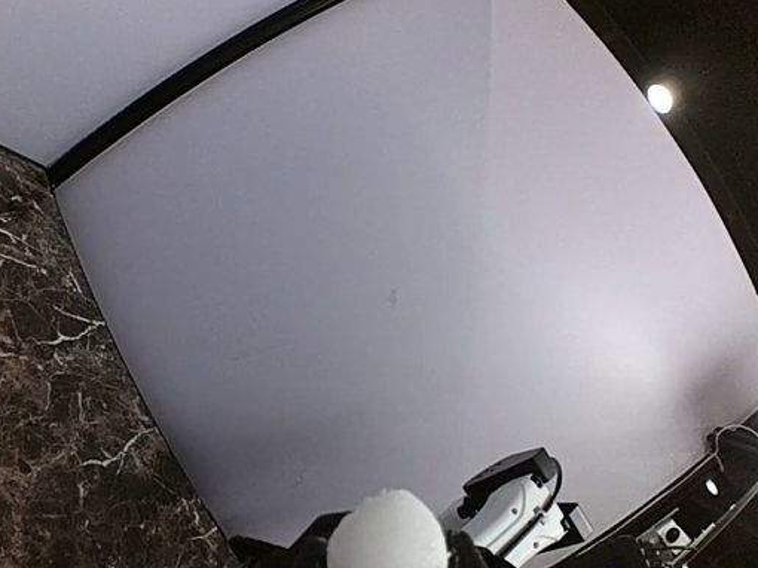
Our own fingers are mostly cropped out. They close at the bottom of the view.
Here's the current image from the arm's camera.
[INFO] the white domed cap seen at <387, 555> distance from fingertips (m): 0.019
